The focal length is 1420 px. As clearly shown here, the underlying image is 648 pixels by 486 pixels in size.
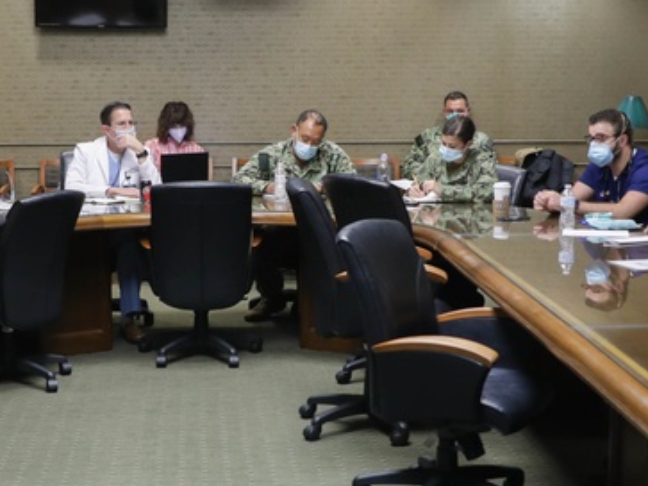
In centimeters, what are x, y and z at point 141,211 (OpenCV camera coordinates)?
(-89, -15, 693)

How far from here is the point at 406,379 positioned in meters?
4.29

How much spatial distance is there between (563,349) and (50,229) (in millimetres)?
2576

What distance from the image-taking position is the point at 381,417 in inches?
173

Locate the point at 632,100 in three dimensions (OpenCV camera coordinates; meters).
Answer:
(2.14, -1.00, 10.38)

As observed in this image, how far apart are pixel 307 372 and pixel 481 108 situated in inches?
169

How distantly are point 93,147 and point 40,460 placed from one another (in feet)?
9.99

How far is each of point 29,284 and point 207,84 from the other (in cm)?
452

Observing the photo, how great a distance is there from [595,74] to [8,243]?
591cm

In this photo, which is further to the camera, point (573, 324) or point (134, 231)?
point (134, 231)

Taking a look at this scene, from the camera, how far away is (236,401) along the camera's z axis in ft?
19.7

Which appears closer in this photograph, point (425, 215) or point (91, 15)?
point (425, 215)

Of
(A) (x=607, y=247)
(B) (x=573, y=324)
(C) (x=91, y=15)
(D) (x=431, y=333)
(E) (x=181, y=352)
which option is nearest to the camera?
(B) (x=573, y=324)

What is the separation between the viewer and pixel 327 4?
10159 millimetres

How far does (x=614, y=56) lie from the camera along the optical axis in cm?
1052

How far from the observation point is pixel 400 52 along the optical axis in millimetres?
10255

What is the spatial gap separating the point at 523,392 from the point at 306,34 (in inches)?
241

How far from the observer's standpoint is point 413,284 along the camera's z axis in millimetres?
4670

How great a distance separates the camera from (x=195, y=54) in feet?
33.1

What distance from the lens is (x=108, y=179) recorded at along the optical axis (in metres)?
7.78

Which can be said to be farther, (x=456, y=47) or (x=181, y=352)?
(x=456, y=47)

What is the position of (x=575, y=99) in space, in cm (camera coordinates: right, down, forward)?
(178, -103, 1053)

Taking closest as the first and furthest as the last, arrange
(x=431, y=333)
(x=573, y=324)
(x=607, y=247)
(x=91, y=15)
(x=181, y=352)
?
(x=573, y=324) < (x=431, y=333) < (x=607, y=247) < (x=181, y=352) < (x=91, y=15)
